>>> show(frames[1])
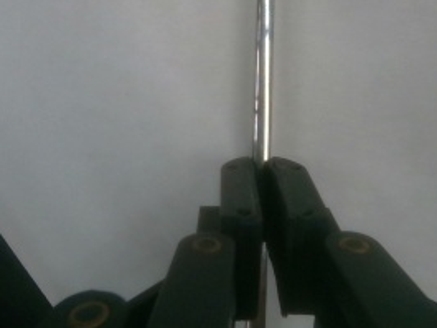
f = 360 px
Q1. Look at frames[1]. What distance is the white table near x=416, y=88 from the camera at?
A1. about 11.4 centimetres

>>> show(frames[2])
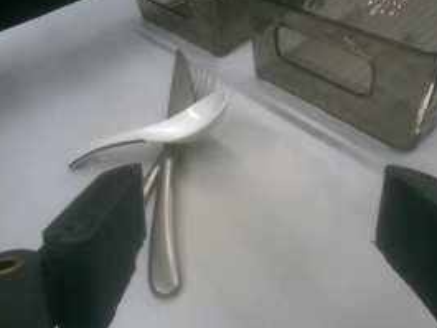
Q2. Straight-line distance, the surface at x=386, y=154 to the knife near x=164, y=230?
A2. about 15.6 centimetres

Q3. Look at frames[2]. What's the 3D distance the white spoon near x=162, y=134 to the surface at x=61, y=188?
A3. about 8.7 centimetres

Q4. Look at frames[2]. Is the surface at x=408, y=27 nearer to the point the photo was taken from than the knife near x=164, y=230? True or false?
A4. false

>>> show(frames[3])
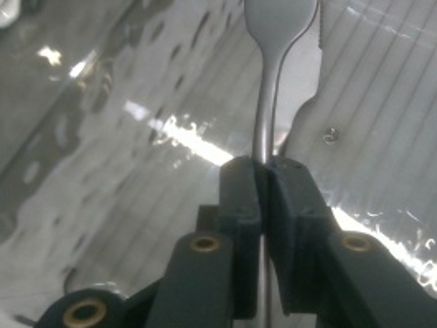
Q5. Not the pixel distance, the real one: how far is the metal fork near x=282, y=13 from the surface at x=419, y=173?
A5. about 11.6 centimetres

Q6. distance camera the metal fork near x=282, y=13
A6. about 9.3 centimetres

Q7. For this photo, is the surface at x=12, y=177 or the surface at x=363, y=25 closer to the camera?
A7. the surface at x=12, y=177

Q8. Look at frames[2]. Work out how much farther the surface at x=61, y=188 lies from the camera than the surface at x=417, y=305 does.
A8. about 9.2 centimetres

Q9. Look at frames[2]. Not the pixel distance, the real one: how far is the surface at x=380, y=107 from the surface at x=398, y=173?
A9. about 15.5 centimetres

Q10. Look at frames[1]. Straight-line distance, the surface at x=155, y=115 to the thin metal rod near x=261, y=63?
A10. about 3.8 centimetres

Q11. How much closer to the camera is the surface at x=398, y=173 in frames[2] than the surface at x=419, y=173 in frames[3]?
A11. 7.6 centimetres

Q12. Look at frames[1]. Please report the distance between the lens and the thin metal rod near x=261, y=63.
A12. about 11.3 centimetres

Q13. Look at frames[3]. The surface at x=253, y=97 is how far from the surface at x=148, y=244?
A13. about 8.9 centimetres

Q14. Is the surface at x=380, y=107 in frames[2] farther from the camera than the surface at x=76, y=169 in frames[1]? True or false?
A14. true

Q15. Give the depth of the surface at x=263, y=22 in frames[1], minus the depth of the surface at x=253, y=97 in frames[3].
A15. -7.3 centimetres

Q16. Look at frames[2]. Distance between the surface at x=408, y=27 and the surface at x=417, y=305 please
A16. about 27.2 centimetres

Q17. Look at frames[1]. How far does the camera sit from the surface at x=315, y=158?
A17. about 11.8 centimetres

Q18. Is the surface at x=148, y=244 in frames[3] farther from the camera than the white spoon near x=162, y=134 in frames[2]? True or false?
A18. false

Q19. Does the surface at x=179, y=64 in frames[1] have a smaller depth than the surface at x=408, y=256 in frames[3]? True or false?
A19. true

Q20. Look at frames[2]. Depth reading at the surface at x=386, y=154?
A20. about 24.0 centimetres

